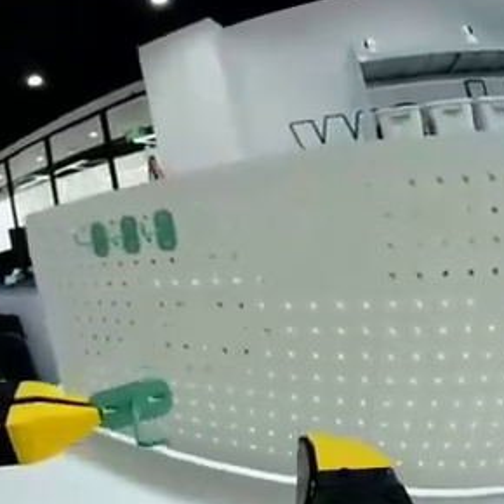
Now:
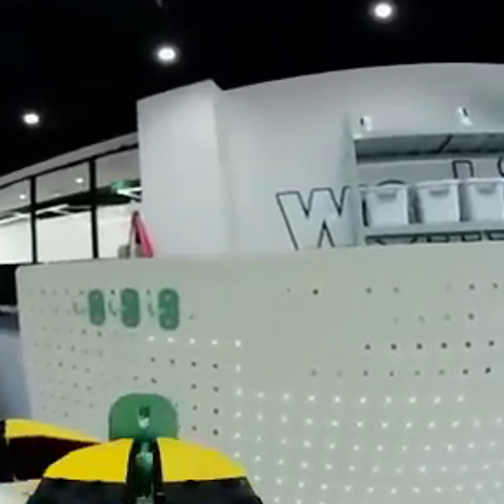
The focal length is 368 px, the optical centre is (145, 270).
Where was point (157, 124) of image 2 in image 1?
[161, 67]
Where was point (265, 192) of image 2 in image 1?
[278, 123]
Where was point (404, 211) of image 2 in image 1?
[419, 131]
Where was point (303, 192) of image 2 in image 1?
[316, 120]
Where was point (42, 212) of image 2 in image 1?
[61, 171]
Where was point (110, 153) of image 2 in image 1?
[119, 103]
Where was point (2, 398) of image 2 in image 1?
[41, 355]
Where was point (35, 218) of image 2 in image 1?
[55, 178]
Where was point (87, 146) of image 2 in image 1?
[96, 100]
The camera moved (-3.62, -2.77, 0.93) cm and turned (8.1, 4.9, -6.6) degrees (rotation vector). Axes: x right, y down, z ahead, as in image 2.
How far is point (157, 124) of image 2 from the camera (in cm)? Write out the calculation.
Match in image 1: (161, 67)
Lens distortion: too large to triangulate
Depth by eye ≈ 289.6 cm
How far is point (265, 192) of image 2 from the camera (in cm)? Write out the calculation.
Match in image 1: (278, 123)
Lens distortion: too large to triangulate
Depth by eye ≈ 270.0 cm
